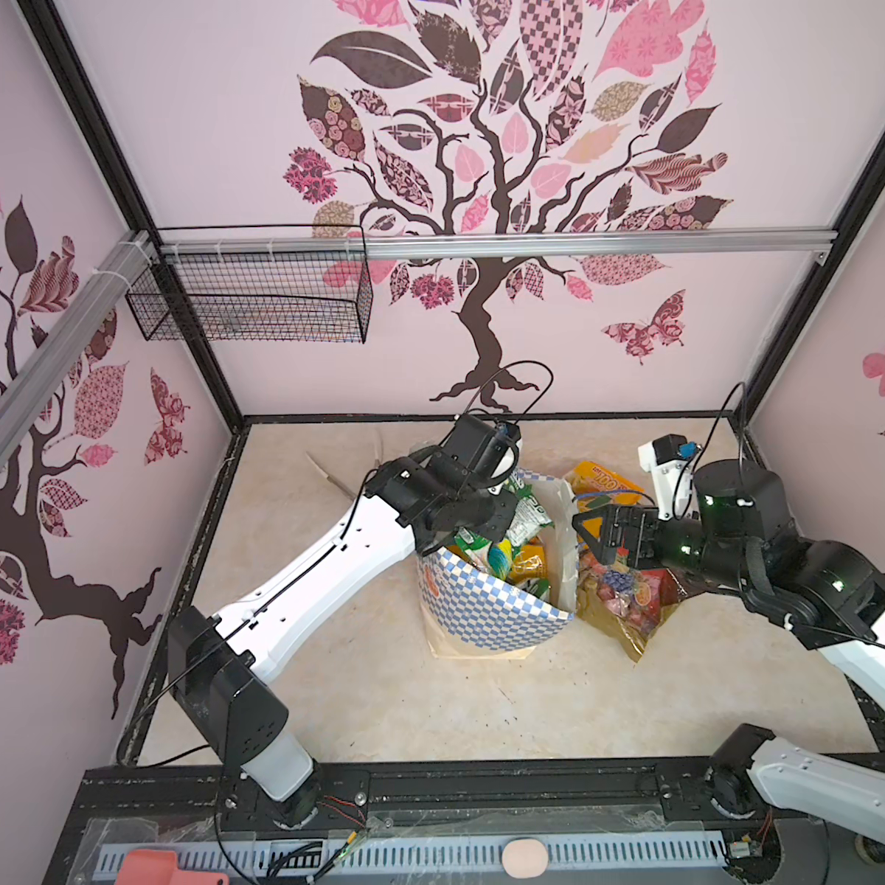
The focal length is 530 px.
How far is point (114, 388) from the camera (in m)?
0.862
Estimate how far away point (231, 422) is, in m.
1.242
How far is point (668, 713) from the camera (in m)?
0.839
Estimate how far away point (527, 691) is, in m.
0.854
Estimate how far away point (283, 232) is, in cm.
94.4
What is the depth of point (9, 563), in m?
0.669
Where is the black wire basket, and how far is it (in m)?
(237, 299), 1.241 m
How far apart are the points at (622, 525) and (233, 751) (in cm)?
42.1
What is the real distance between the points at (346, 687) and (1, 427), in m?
0.586
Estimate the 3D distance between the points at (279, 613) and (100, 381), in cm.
61.9
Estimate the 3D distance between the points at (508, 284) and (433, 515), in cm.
66.7
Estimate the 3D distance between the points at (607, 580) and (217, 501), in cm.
83.2
